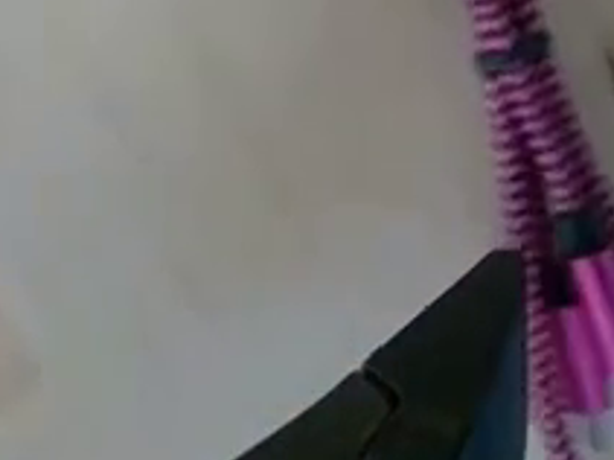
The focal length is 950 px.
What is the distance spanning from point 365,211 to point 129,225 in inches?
1.30

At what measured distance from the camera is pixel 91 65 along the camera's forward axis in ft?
0.449

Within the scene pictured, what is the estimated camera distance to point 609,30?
0.448 ft

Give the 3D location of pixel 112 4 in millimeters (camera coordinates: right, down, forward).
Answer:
(-26, -31, 135)

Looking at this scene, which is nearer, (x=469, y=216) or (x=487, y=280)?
(x=487, y=280)

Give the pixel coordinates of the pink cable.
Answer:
(519,74)

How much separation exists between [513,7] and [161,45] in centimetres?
4.9

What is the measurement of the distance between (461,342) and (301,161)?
0.214ft

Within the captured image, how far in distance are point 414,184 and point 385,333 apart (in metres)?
0.024

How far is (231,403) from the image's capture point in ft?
0.491

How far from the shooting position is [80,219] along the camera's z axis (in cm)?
14.2

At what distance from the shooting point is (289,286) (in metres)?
0.145

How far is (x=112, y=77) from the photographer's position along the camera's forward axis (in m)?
0.137

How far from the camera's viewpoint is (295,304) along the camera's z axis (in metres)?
0.146

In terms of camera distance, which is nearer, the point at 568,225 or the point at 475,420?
the point at 475,420

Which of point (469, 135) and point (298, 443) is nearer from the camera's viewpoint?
point (298, 443)

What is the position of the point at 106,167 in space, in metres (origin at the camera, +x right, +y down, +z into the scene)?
(-0.027, -0.009, 0.140)

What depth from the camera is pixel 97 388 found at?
149 mm
